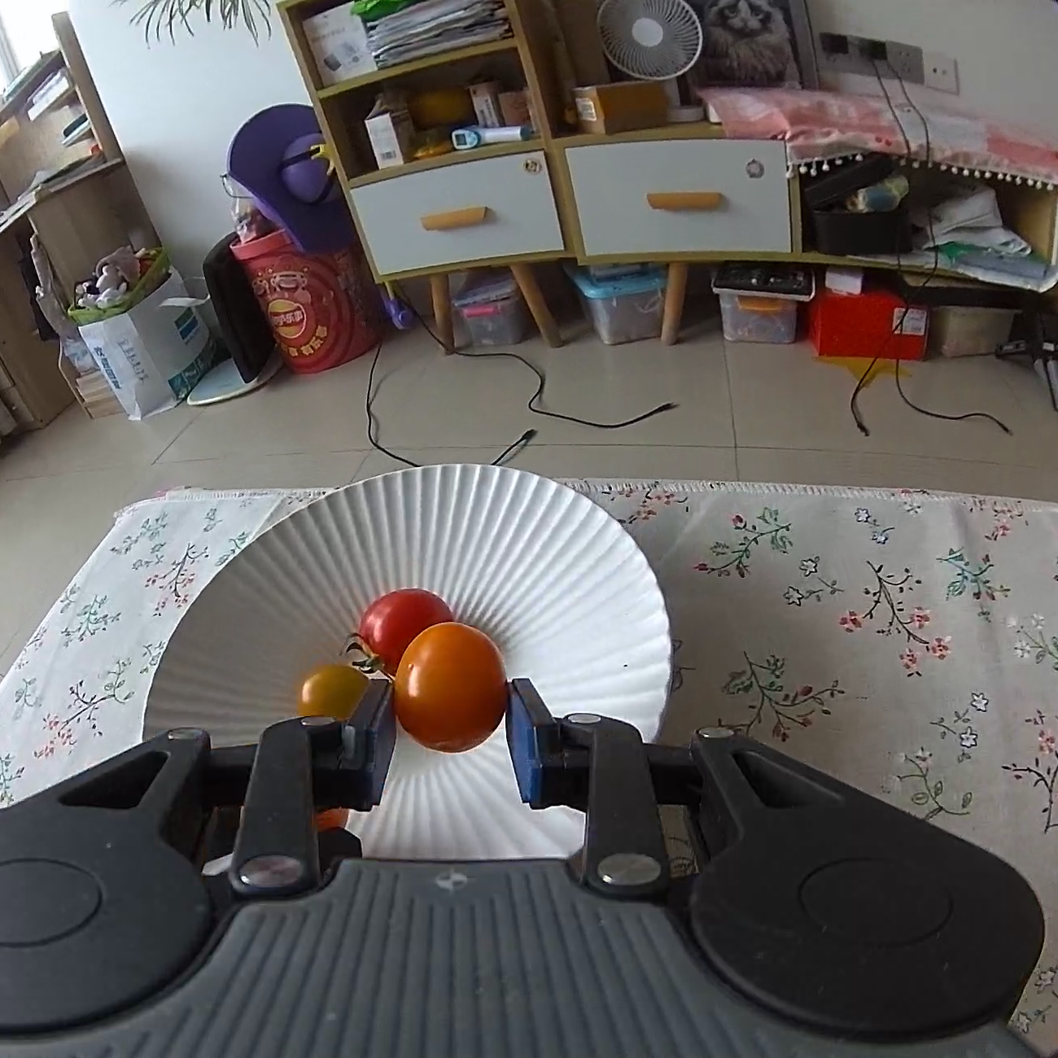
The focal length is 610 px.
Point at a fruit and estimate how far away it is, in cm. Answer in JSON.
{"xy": [452, 692], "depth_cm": 13.5}
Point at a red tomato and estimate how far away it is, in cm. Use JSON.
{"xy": [393, 622], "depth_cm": 23.1}
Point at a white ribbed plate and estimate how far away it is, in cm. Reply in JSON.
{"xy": [528, 563], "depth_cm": 24.6}
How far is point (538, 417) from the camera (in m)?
0.947
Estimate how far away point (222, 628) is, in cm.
25.9
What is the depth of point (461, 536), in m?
0.268
